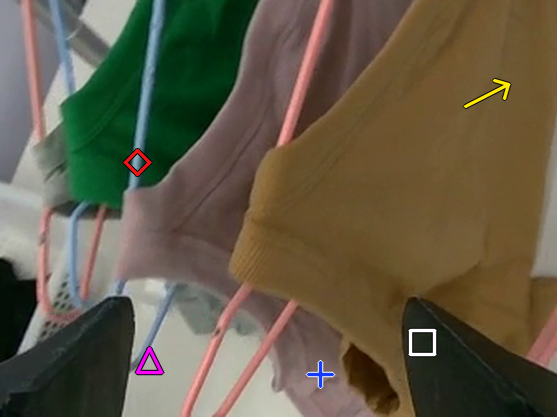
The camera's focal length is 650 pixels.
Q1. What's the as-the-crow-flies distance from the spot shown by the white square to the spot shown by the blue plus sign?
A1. 13.9 in

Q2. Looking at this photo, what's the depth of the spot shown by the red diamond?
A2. 11.0 in

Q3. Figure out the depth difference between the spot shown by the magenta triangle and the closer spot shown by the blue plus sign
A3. 7.9 in

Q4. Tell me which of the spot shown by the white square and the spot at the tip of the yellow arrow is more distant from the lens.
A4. the spot at the tip of the yellow arrow

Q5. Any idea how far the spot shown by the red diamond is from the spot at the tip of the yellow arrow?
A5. 8.7 in

